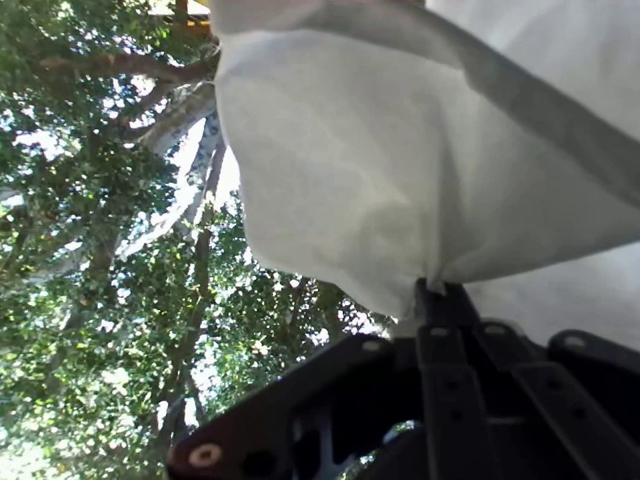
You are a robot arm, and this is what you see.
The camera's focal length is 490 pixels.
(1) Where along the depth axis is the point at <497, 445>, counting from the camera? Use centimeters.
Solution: 8.8 cm
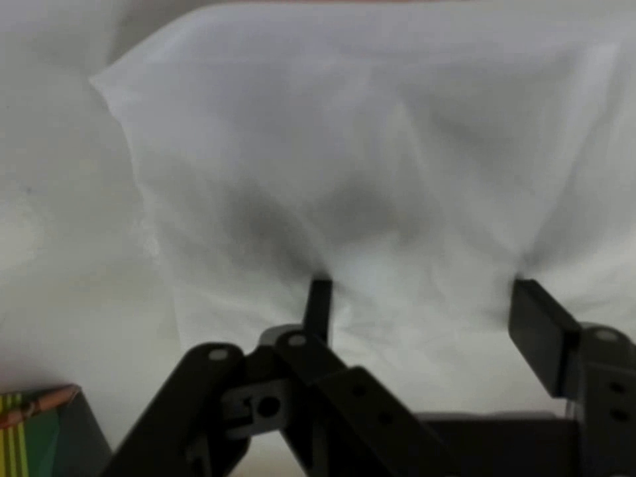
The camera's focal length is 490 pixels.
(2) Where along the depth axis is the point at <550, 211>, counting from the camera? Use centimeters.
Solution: 15.1 cm
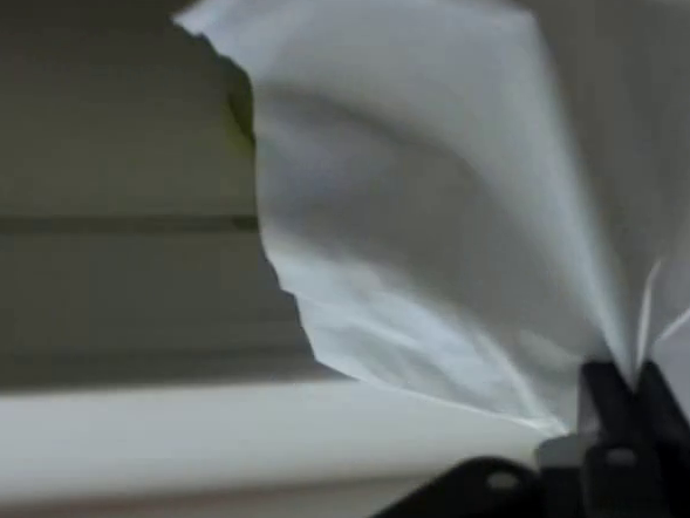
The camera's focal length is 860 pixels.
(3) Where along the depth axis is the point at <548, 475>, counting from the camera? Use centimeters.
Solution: 12.6 cm
